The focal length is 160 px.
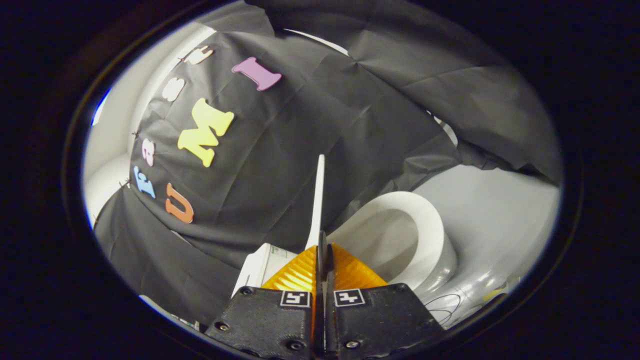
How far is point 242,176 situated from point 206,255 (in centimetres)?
109.2

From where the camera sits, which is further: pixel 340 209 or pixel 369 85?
pixel 340 209

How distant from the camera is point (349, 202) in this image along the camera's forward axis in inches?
44.25

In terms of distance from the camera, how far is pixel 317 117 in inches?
33.57

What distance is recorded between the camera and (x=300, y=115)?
2.728ft

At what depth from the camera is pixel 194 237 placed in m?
1.025

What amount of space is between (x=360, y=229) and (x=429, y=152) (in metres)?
0.838

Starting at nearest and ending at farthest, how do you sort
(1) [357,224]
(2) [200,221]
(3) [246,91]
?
1. (1) [357,224]
2. (3) [246,91]
3. (2) [200,221]

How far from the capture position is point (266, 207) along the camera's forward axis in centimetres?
102.3

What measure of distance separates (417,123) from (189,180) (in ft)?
5.247

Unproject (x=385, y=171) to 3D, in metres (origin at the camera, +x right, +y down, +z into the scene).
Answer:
(0.412, -0.080, 1.041)

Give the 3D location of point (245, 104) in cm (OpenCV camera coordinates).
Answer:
(-45.5, -51.5, 74.3)

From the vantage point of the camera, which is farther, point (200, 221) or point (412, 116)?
point (200, 221)

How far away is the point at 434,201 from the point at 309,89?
0.999 m

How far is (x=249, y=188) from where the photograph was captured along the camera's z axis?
37.42 inches

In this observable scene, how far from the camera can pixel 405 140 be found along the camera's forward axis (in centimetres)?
90.6

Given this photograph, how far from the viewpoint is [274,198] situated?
1006 millimetres
